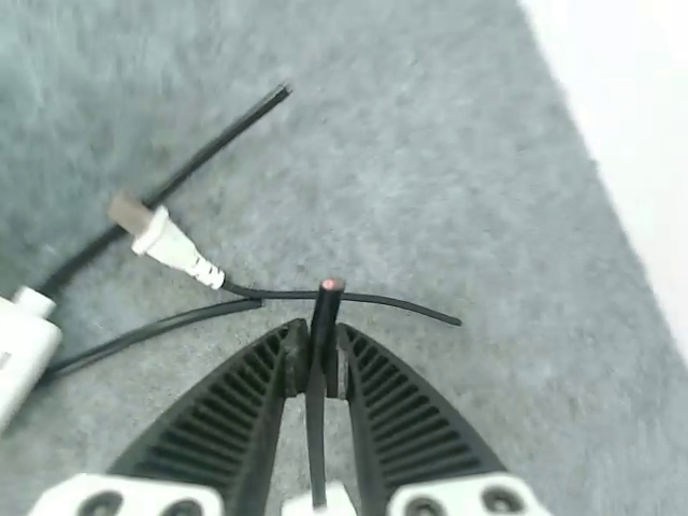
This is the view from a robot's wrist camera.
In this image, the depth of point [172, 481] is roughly 8 cm.
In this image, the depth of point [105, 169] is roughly 20 cm.
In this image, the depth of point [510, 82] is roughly 28 cm.
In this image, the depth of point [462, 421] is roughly 9 cm.
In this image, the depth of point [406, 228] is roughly 25 cm.
